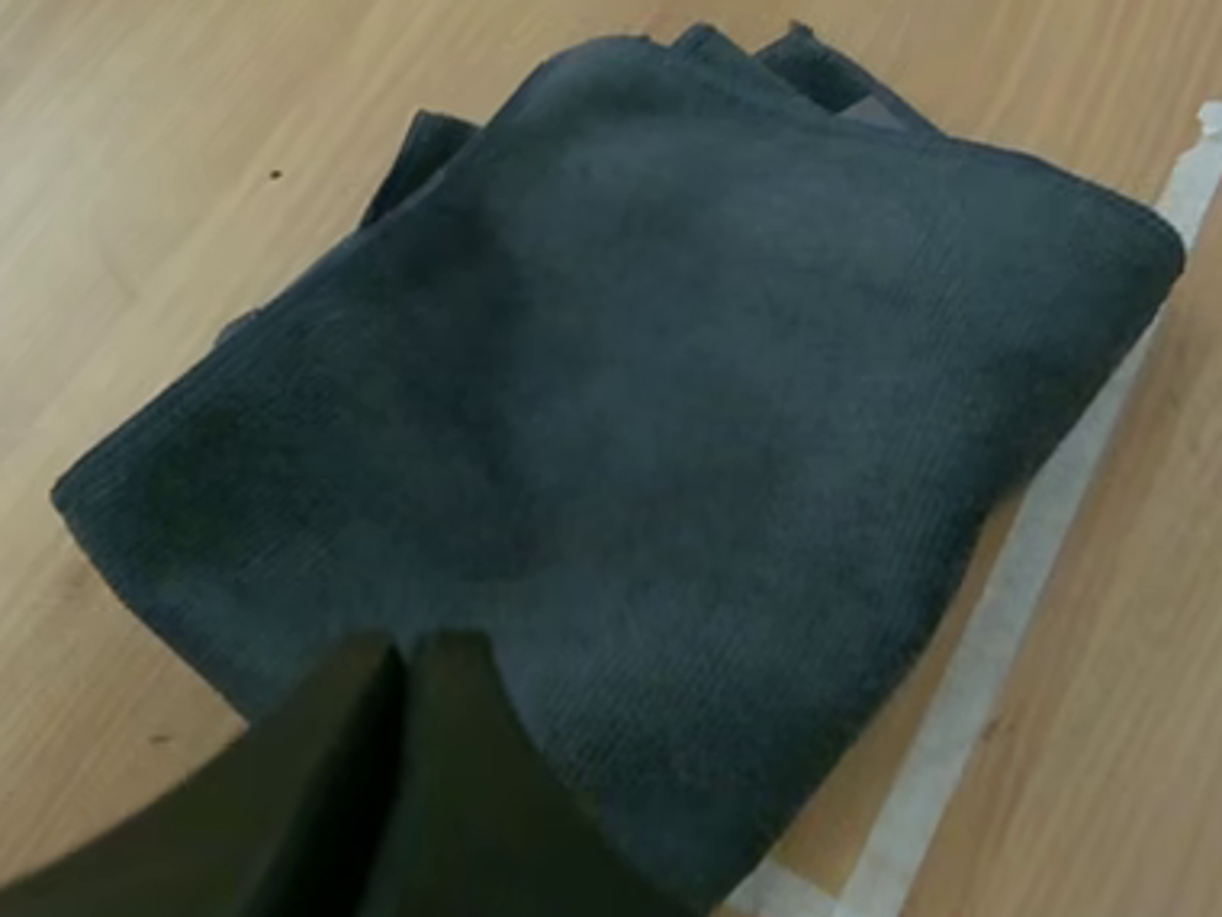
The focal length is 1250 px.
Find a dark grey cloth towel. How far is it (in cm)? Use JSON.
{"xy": [676, 368], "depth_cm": 30.0}
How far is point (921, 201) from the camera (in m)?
0.298
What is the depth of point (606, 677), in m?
0.261
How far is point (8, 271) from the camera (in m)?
0.373
